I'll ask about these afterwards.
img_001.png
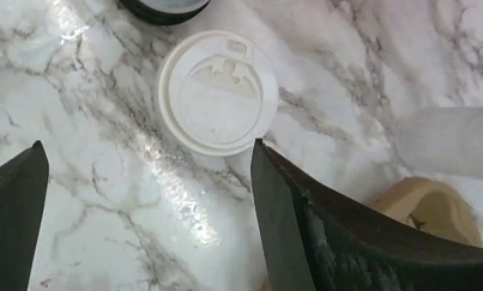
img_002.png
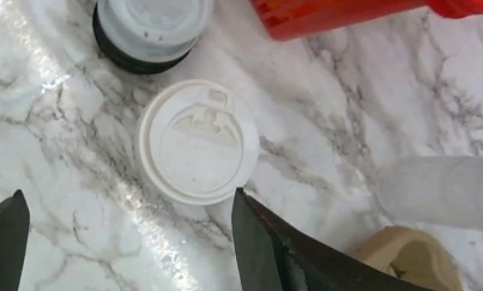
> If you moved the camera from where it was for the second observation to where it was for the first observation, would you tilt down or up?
down
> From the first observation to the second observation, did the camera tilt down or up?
up
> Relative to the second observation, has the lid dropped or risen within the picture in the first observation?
risen
